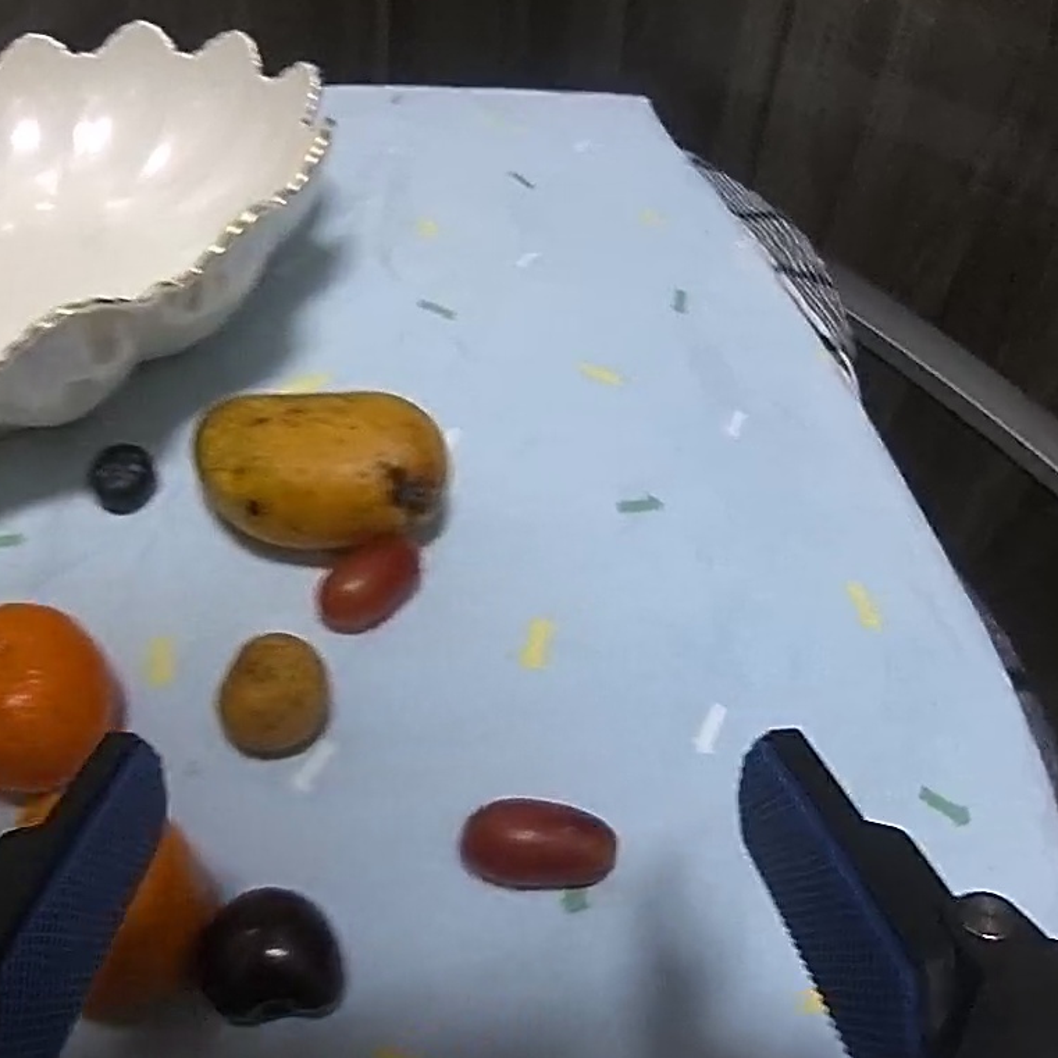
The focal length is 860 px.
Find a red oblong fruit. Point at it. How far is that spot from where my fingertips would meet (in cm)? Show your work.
Where the fingertips would meet: pixel (456, 741), depth ≈ 12.9 cm
Red oblong fruit: pixel (380, 574), depth ≈ 21.6 cm
Ahead = object depth - fingertip depth = 21.6 - 12.9 = 8.7 cm
Right of the fingertips ≈ -1.9 cm
Down from the fingertips ≈ -1.9 cm
Distance = sqrt(ahead^2 + right^2 + down^2) = sqrt(8.7^2 + (-1.9)^2 + (-1.9)^2) = 9.1 cm
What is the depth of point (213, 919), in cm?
14.8
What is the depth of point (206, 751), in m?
0.19
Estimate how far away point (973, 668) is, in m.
0.20
